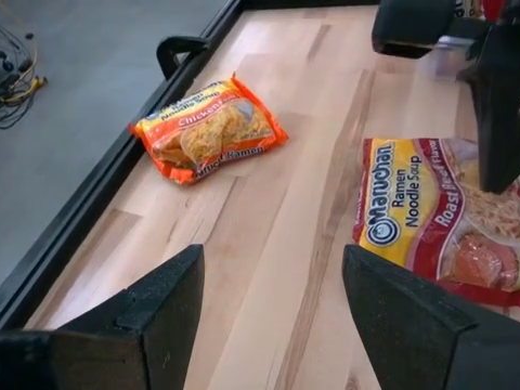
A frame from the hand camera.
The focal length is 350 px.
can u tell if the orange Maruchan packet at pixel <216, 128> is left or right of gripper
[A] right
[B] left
[B] left
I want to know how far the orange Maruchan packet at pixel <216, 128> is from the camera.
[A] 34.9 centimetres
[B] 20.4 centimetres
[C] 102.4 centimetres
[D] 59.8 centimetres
[A] 34.9 centimetres
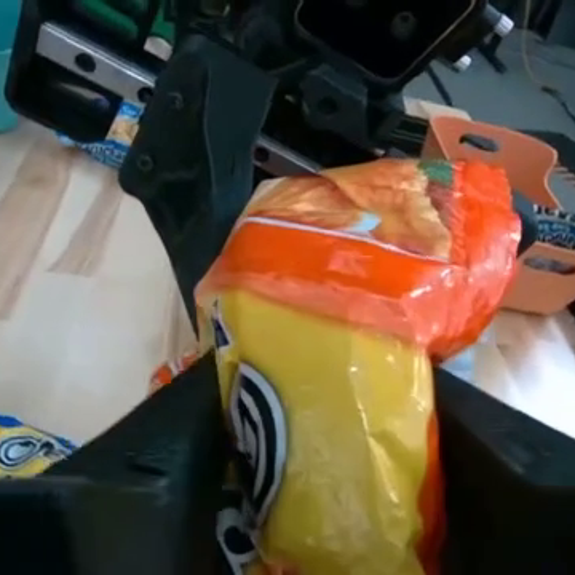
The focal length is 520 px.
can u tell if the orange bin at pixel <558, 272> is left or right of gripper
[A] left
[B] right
[B] right
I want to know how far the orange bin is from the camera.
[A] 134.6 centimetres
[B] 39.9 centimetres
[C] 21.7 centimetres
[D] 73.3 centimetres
[B] 39.9 centimetres
